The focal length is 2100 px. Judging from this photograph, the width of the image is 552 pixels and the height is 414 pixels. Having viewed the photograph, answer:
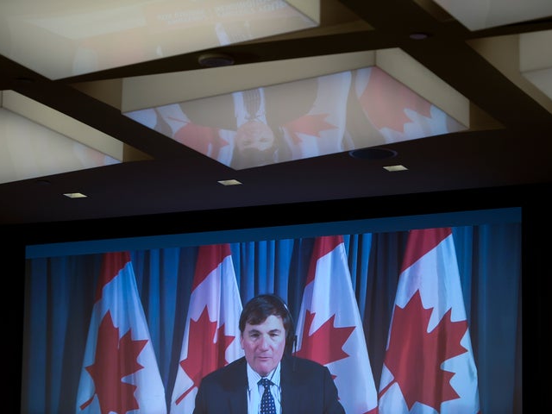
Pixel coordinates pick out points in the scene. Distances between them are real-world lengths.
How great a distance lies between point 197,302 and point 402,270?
2.94 meters

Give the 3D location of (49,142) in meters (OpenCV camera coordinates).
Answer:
(-2.07, -0.59, 19.19)

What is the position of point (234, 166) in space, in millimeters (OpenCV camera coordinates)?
(-382, -374, 19154)

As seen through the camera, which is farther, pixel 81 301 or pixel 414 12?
pixel 81 301

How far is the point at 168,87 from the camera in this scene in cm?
1618

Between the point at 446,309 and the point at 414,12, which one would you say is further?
the point at 446,309

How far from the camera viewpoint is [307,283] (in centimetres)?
2214

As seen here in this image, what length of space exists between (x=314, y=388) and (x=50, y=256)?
180 inches

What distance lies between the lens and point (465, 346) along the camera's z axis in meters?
20.3

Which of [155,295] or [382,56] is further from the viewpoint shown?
[155,295]

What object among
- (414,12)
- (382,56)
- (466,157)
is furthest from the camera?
(466,157)

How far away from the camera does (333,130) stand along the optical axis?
56.8 ft

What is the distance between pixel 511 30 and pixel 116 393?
40.7 feet

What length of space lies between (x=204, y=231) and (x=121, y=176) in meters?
3.43

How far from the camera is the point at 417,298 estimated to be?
69.1 feet

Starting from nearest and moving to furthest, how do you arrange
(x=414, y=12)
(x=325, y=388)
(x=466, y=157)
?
1. (x=414, y=12)
2. (x=466, y=157)
3. (x=325, y=388)

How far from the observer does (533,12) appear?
11.5m

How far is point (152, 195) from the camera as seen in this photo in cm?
2185

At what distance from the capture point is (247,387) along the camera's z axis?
72.8ft

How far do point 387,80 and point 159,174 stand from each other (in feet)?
14.7

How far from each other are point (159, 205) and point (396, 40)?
10413mm

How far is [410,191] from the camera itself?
2137cm

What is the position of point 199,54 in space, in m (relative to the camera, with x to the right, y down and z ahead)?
(-0.48, -0.96, 13.23)
